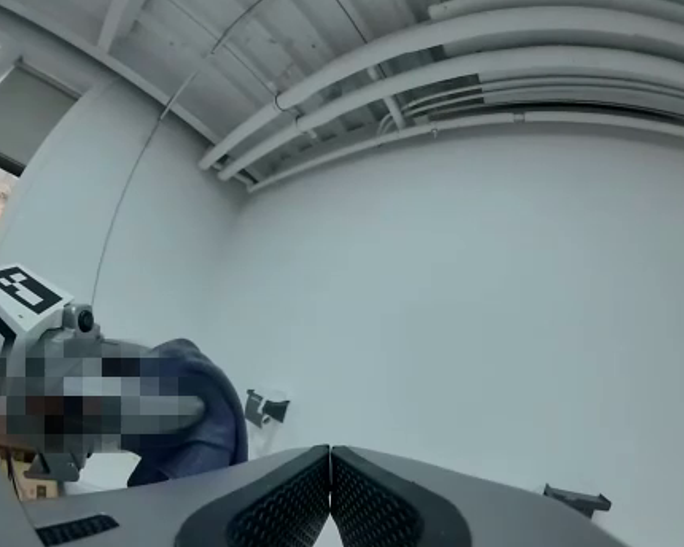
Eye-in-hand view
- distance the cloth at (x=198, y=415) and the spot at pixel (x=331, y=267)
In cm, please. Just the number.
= 101.2
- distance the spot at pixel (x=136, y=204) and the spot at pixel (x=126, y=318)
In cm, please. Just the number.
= 76.0
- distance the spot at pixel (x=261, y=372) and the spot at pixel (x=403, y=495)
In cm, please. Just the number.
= 115.6
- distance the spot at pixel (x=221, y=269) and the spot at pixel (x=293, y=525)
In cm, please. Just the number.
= 190.7
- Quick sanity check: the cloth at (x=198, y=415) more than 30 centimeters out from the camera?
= No
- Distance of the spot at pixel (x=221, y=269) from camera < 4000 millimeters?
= Yes
